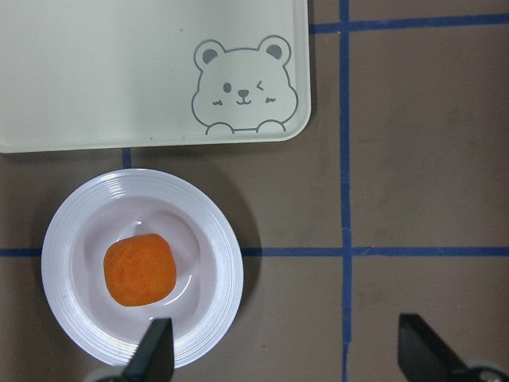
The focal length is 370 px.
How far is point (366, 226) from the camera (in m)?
0.397
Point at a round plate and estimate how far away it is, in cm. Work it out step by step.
Location: (124, 203)
Opposite edges: (42, 263), (241, 271)
Apparent size = sqrt((241 - 42)**2 + (271 - 263)**2) = 199 px
True size ~ 22.0 cm
Depth = focal length * true size / apparent size = 370 * 22.0 / 199 = 40.9 cm
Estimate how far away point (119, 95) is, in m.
0.408
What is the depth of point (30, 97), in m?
0.417
